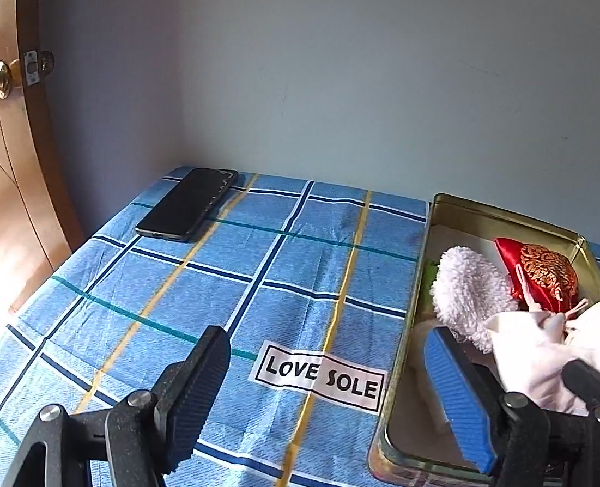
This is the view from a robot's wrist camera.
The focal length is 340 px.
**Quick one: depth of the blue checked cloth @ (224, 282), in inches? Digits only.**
11.8

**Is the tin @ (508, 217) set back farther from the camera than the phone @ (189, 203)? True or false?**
false

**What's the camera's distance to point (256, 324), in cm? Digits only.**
25.8

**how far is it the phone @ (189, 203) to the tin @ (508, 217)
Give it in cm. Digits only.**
37.3

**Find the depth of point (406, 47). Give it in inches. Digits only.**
12.5

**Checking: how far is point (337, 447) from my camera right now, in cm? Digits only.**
17.8

